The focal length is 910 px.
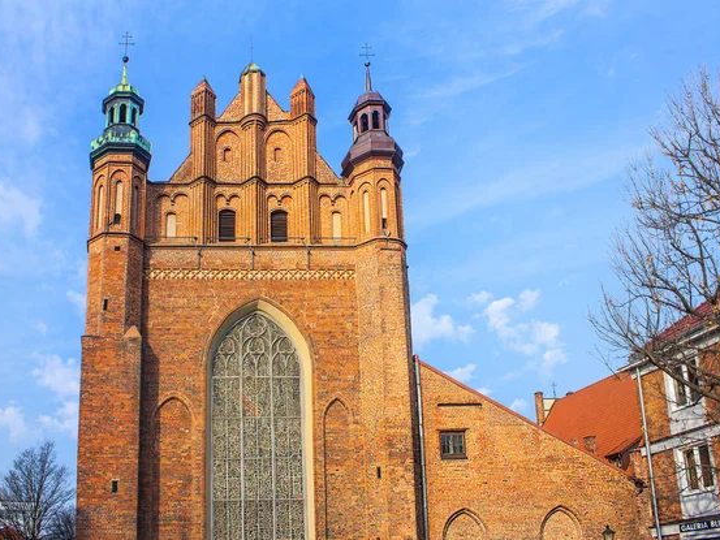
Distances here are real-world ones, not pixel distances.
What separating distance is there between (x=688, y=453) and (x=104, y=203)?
638 inches

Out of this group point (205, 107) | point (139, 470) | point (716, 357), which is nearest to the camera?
point (716, 357)

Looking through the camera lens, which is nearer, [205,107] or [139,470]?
[139,470]

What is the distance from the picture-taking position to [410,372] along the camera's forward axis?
77.3 ft

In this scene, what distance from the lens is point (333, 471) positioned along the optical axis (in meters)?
22.9

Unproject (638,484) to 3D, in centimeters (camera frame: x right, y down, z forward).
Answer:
(718, 554, 2364)

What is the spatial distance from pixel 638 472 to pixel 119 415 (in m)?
13.4

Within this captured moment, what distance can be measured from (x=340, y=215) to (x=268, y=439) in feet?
21.7

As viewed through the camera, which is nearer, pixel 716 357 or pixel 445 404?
pixel 716 357

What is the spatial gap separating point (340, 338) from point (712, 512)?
393 inches

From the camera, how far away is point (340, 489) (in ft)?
74.9

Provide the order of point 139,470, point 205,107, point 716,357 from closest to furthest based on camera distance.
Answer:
point 716,357 → point 139,470 → point 205,107

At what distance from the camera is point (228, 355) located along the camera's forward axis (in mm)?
24067

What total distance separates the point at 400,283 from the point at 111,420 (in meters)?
8.12

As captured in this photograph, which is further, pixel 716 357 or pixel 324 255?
pixel 324 255

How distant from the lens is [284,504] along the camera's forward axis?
22923 mm

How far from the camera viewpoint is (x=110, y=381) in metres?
22.3

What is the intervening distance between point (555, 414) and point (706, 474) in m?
16.6

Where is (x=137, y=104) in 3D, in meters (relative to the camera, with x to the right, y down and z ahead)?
(-6.35, -4.72, 26.04)

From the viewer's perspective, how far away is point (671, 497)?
23062mm

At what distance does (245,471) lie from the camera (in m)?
23.1

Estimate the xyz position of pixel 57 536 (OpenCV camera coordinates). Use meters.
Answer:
(-11.15, 9.85, 33.66)

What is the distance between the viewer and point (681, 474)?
22751 millimetres
